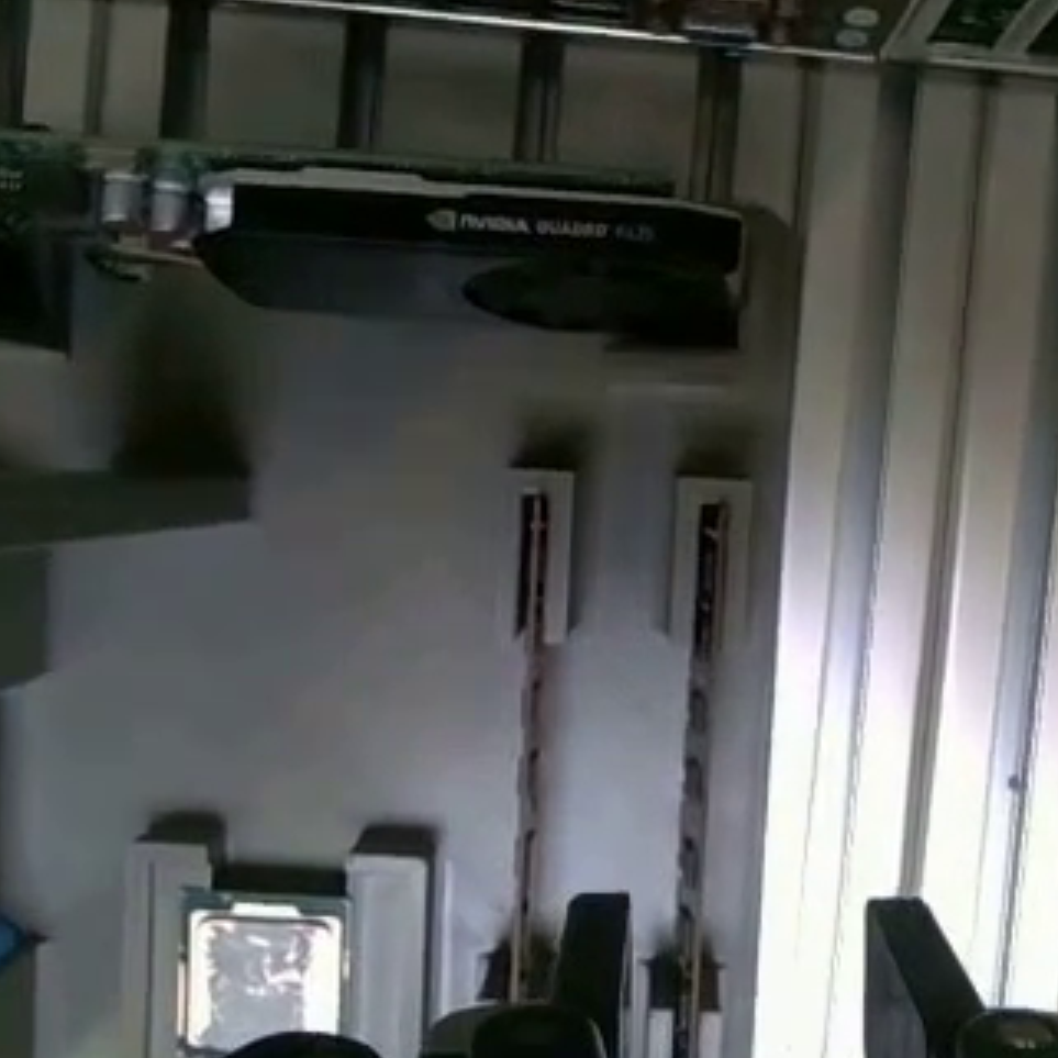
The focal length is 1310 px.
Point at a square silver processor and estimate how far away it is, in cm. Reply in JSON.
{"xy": [268, 954], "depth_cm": 27.8}
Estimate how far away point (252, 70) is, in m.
0.28
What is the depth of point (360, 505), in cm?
28.2
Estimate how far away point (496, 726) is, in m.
0.29
